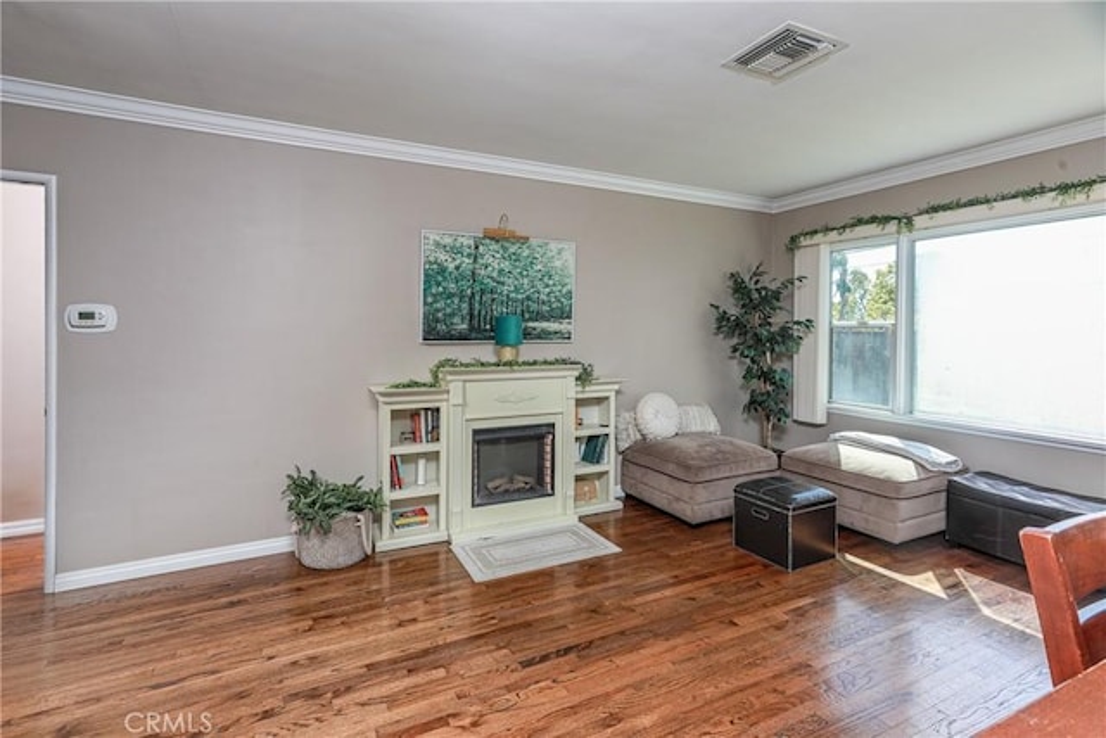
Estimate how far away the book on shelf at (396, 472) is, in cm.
348.8
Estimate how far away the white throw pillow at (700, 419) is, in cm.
458.6
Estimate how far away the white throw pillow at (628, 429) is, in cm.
435.2
